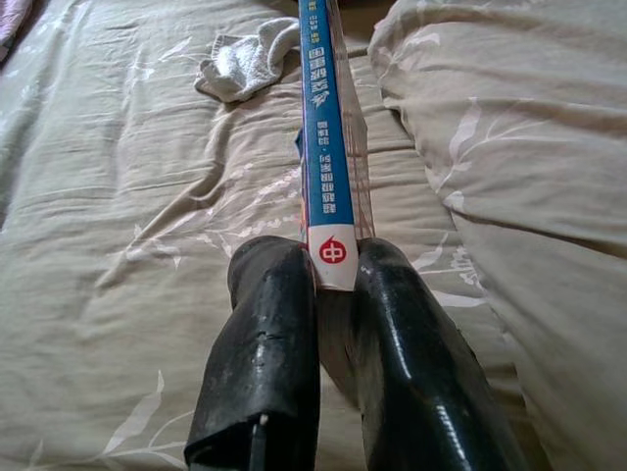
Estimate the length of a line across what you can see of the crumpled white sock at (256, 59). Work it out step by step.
Physical span: about 16.2 cm
Edge pixels: (196, 80), (293, 48)
Apparent span = sqrt((293 - 196)^2 + (80 - 48)^2) = 102 px
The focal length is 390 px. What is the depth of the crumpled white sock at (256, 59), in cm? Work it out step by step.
Depth = focal length * physical span / apparent span = 390 * 16.2 / 102 = 61.9 cm
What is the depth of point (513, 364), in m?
0.301
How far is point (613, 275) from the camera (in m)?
0.251
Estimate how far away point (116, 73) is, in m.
0.672
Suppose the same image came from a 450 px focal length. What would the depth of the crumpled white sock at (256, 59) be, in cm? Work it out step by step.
Depth = focal length * physical span / apparent span = 450 * 16.2 / 102 = 71.5 cm
